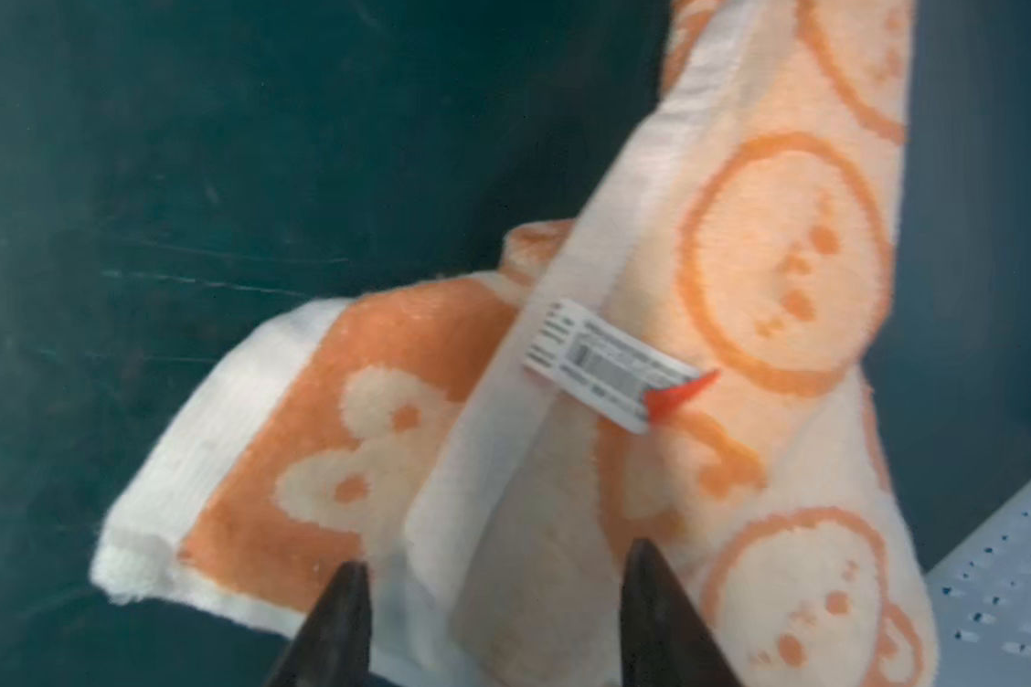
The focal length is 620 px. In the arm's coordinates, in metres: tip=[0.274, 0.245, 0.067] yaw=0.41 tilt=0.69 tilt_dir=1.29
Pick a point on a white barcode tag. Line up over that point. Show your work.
White barcode tag: pixel (589, 357)
Going straight down, the gripper lands at: (409, 555)
Offset right in the picture ≈ 0.031 m
Offset up in the picture ≈ 0.032 m
Picture right, in the arm's axes = (cos(yaw), sin(yaw)) = (cos(0.41), sin(0.41)) = (0.917, 0.399)
Picture up, in the arm's axes = (-sin(yaw), cos(yaw)) = (-0.399, 0.917)
Move = offset right × picture right + offset up × picture up = 0.031 × (0.917, 0.399) + 0.032 × (-0.399, 0.917) = (0.016, 0.042) m
Target = tip + move = (0.274, 0.245) + (0.016, 0.042) = (0.290, 0.287) m
Distance to move = √(0.016² + 0.042²) = 0.045 m
Lined up already (within 0.02 m)? 0.045 ≥ 0.02, so no
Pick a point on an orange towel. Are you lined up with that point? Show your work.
Orange towel: pixel (383, 433)
Going straight down, the gripper lands at: (409, 555)
Offset right in the picture ≈ -0.002 m
Offset up in the picture ≈ 0.018 m
Picture right, in the arm's axes = (cos(yaw), sin(yaw)) = (cos(0.41), sin(0.41)) = (0.917, 0.399)
Picture up, in the arm's axes = (-sin(yaw), cos(yaw)) = (-0.399, 0.917)
Move = offset right × picture right + offset up × picture up = -0.002 × (0.917, 0.399) + 0.018 × (-0.399, 0.917) = (-0.009, 0.016) m
Target = tip + move = (0.274, 0.245) + (-0.009, 0.016) = (0.265, 0.261) m
Distance to move = √((-0.009)² + 0.016²) = 0.018 m
Lined up (within 0.02 m)? 0.018 < 0.02, so yes
